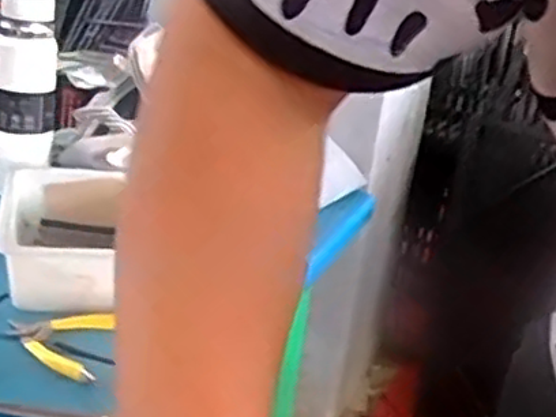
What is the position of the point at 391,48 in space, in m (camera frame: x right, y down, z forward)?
(0.035, -0.049, 0.256)

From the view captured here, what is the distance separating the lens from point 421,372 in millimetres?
1594

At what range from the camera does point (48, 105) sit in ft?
3.514

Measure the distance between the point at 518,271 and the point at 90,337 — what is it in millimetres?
1066

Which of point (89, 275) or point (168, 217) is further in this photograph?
point (89, 275)

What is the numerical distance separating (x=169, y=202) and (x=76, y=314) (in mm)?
566

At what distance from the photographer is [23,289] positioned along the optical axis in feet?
2.575

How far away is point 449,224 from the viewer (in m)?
1.408

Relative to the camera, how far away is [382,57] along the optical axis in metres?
0.258

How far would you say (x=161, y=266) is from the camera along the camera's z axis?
0.934 ft

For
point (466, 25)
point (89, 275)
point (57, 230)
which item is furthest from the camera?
point (57, 230)

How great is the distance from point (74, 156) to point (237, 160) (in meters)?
0.858

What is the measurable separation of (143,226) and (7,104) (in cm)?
83.8

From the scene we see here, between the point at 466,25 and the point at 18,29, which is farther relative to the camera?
the point at 18,29

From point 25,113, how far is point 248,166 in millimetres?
852

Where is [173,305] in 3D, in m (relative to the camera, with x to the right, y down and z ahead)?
(-0.037, 0.034, 0.285)

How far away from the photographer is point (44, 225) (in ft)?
3.178

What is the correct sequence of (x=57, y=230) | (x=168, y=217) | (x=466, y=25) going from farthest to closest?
1. (x=57, y=230)
2. (x=168, y=217)
3. (x=466, y=25)

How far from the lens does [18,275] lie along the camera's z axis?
2.540ft

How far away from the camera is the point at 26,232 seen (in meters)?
0.987

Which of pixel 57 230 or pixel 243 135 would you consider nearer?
pixel 243 135

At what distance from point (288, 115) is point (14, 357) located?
1.709ft

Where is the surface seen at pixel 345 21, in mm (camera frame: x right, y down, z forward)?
(20, -57, 252)
